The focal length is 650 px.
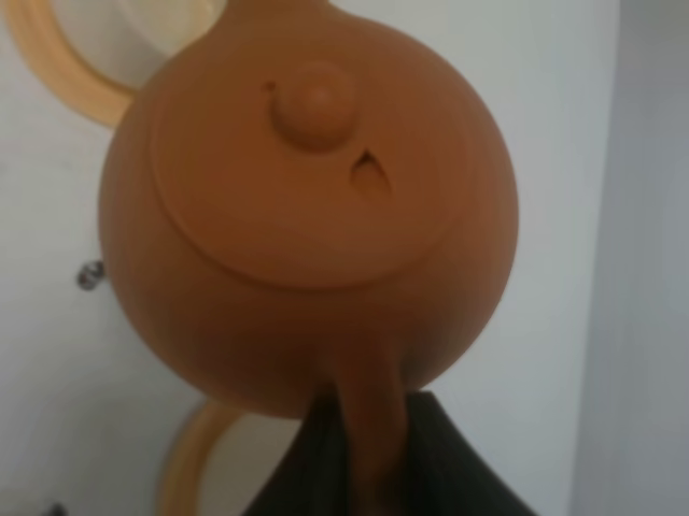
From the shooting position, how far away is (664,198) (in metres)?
0.447

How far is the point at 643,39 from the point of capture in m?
0.461

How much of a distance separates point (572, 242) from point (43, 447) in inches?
13.09

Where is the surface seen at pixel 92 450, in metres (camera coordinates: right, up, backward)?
(-0.073, -0.055, -0.191)

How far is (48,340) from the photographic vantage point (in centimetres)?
18.1

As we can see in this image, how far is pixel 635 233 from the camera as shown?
0.456 metres

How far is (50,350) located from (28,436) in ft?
0.076

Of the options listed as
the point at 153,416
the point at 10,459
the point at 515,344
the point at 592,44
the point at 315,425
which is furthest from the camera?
the point at 592,44

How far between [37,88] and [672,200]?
402 mm

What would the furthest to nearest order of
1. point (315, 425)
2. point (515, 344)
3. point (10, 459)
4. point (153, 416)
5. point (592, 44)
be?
point (592, 44), point (515, 344), point (153, 416), point (10, 459), point (315, 425)

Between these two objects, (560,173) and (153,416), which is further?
(560,173)

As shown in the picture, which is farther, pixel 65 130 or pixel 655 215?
pixel 655 215

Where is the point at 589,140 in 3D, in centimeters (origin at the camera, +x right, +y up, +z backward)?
(15.8, 7.8, -43.1)

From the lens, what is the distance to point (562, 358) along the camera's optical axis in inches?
16.26

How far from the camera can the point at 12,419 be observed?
0.175 metres

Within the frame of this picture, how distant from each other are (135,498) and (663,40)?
0.438 m

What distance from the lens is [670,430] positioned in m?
0.441

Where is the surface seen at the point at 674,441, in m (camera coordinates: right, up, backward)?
(0.217, -0.121, -0.439)

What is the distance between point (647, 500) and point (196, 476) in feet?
1.177

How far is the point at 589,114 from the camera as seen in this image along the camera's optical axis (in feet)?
1.407

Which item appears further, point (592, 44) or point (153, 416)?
point (592, 44)

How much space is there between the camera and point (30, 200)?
0.176m
